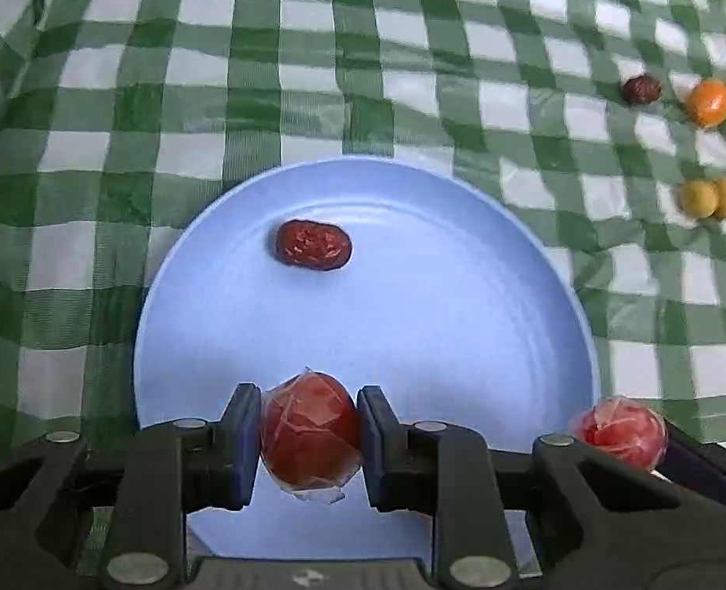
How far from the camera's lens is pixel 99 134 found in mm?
257

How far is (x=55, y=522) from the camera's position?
7.0cm

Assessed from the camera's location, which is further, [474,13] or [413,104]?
[474,13]

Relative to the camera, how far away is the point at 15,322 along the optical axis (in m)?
0.22

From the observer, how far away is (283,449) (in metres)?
0.13

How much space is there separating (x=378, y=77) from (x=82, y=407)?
233mm

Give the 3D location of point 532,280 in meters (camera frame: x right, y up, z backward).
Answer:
(0.080, 0.006, -0.268)

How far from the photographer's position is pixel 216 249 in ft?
0.79

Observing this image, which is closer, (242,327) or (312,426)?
(312,426)

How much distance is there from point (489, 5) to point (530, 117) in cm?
9.9

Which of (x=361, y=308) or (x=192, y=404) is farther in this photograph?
(x=361, y=308)

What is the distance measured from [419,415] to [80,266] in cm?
16.1

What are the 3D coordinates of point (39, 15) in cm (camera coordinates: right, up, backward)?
(-17.4, 15.1, -25.4)

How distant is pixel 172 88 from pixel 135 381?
16.1 cm

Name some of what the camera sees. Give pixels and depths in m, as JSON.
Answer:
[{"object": "light blue plate", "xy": [456, 299], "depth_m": 0.268}, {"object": "dark red date", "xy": [312, 244], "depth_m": 0.248}, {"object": "red wrapped fruit", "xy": [308, 436], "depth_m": 0.133}]

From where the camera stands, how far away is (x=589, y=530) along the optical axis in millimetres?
68

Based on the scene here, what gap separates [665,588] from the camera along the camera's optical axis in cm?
5.4

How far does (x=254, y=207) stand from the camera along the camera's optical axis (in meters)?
0.25
